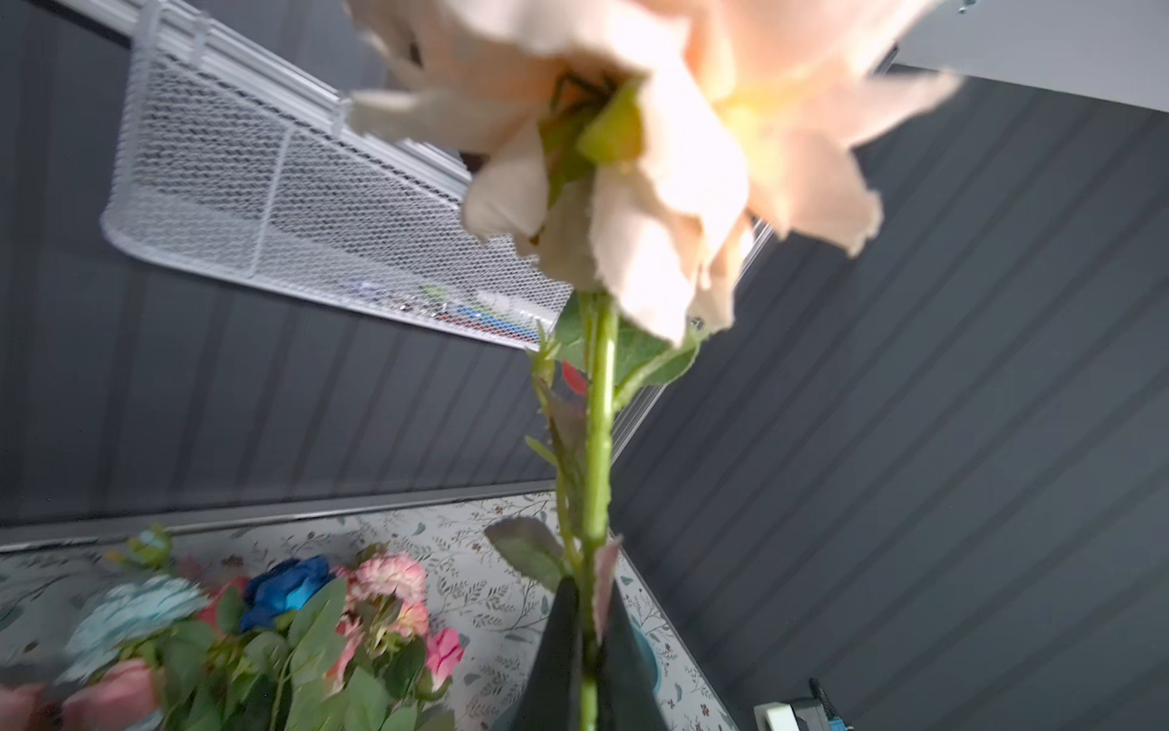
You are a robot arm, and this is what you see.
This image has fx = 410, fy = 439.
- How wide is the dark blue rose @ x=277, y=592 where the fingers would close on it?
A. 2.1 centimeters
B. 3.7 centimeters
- B
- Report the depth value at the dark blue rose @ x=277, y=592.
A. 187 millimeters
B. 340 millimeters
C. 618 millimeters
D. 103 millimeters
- B
